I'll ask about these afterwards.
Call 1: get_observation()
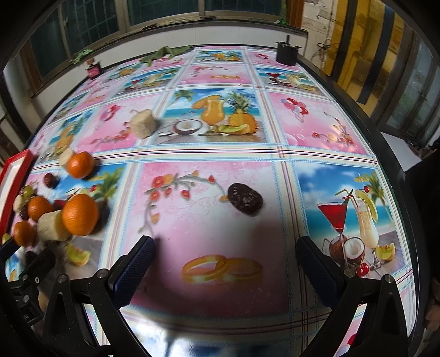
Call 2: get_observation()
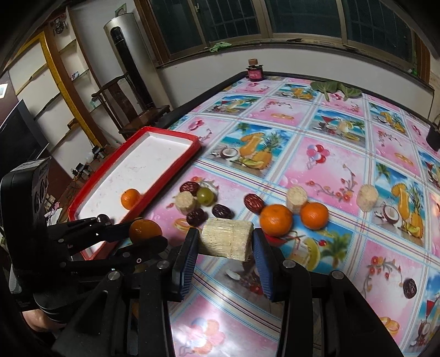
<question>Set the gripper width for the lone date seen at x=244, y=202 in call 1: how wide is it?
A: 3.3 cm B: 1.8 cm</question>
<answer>B: 1.8 cm</answer>
